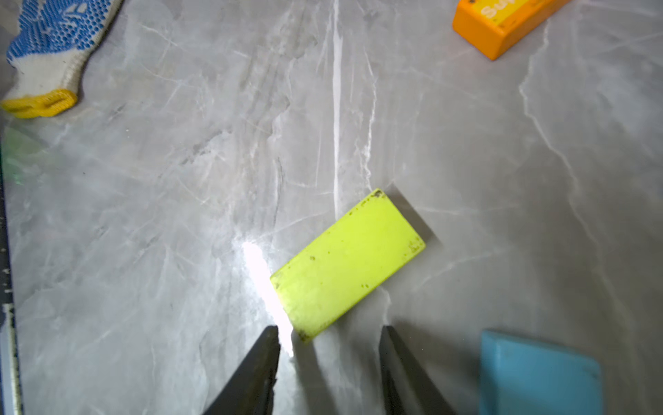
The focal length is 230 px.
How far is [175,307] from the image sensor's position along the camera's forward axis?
0.126m

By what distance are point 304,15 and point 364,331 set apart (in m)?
0.176

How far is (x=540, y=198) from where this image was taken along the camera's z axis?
97 millimetres

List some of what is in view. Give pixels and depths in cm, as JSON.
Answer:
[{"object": "lime green block", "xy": [346, 262], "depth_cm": 9.5}, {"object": "blue block", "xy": [538, 374], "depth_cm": 7.6}]

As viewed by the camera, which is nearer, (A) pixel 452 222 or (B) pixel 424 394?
(B) pixel 424 394

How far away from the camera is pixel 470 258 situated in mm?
98

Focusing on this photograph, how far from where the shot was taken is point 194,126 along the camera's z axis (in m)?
0.152

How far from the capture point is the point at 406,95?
0.398 ft

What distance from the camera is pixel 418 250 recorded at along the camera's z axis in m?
0.090

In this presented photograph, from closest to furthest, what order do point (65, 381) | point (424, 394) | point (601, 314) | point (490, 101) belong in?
1. point (424, 394)
2. point (601, 314)
3. point (490, 101)
4. point (65, 381)

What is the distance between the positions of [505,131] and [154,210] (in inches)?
7.69

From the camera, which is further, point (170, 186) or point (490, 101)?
point (170, 186)

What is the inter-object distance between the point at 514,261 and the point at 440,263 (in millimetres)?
28

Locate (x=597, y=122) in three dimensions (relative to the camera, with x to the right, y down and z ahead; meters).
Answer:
(0.114, -0.033, 0.098)

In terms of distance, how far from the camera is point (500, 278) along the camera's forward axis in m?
0.094

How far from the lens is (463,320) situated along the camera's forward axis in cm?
9.4

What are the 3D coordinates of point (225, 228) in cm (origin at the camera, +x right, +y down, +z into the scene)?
(-5.8, 1.1, 13.0)

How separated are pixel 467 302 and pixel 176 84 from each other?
0.213 m
